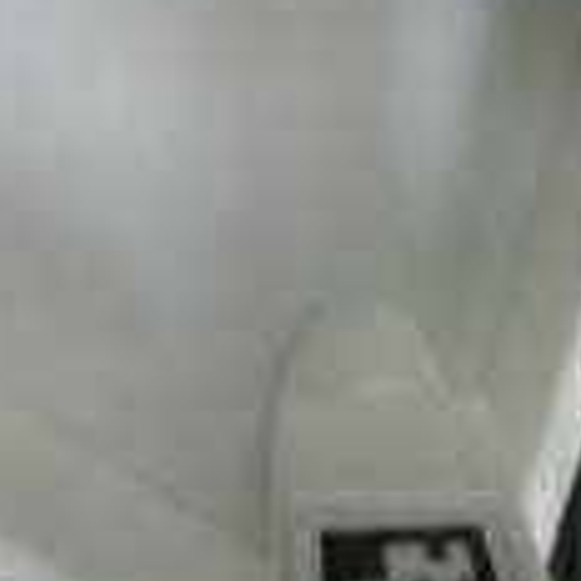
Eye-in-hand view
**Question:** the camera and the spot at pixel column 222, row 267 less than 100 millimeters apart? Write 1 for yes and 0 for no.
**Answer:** 0

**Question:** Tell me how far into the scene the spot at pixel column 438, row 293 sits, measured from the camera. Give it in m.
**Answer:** 0.145 meters

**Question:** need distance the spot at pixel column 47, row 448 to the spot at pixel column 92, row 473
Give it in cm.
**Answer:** 0.8 centimeters

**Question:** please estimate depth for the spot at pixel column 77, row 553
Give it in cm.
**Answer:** 13.0 centimeters

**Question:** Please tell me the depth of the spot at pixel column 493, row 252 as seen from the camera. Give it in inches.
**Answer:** 5.7 inches

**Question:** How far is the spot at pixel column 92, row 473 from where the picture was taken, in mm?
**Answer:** 146 millimeters

